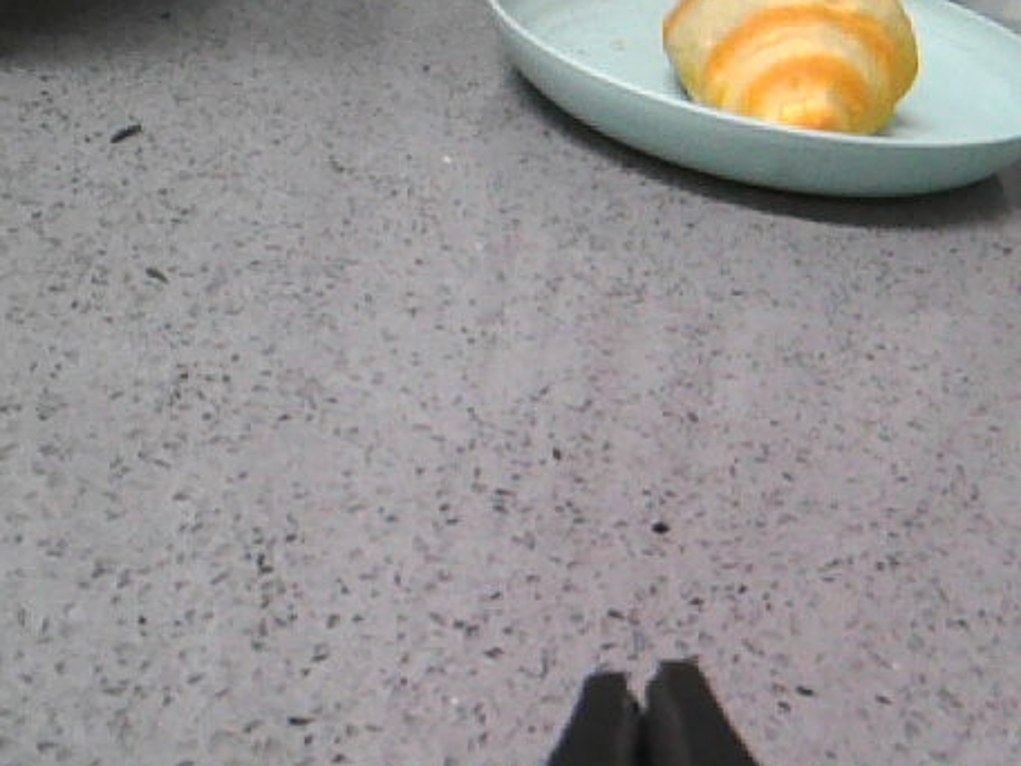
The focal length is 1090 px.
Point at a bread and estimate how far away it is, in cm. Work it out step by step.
Pixel: (791, 36)
Endpoints: (673, 11), (916, 60)
Apparent size = sqrt((916 - 673)^2 + (60 - 11)^2) = 248 px
Actual size: about 8.1 cm
Depth = focal length * actual size / apparent size = 1090 * 8.1 / 248 = 35.6 cm
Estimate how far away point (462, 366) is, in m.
0.237
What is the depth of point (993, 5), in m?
0.565
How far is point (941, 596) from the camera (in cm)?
20.5
